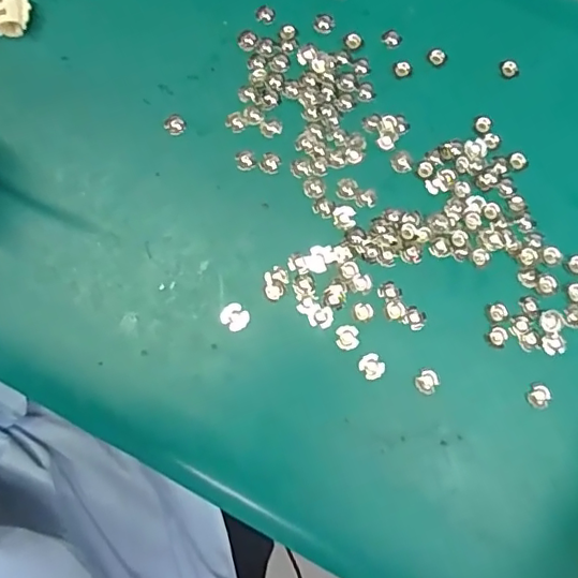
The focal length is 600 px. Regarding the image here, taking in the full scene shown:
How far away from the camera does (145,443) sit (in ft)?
0.91

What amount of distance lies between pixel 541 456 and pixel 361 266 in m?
0.11

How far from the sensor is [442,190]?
11.21 inches

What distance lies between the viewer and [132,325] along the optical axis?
278 millimetres

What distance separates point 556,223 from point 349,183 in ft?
0.33

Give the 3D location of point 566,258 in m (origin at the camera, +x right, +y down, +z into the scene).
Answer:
(0.131, -0.016, 0.280)

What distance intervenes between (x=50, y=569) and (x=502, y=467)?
199 millimetres

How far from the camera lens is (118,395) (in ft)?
0.91

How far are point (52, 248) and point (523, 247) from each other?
0.22 metres

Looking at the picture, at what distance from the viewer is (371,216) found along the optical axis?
0.932 feet

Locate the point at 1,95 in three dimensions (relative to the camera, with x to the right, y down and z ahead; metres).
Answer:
(-0.145, -0.100, 0.295)

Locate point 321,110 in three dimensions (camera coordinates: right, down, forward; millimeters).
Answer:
(16, -91, 291)

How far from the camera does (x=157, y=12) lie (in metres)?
0.29

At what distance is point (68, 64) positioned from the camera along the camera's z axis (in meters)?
0.30

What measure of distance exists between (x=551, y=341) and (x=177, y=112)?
0.21 m

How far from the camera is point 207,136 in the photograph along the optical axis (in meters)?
0.29

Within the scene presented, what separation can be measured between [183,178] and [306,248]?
69 millimetres

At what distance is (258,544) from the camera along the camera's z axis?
21.00 inches
